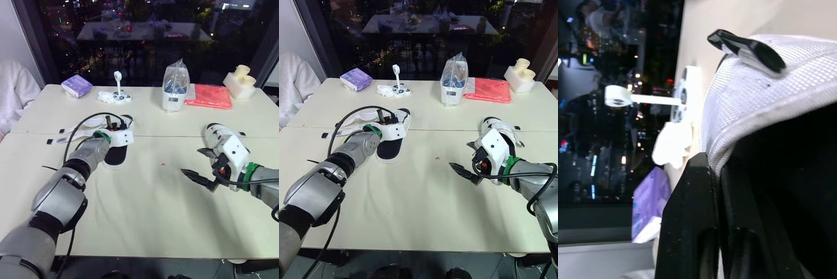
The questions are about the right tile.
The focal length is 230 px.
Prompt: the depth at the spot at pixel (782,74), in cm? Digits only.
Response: 7.0

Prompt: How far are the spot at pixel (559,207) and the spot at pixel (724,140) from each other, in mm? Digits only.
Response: 1037

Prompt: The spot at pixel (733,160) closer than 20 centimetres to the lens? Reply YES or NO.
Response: YES

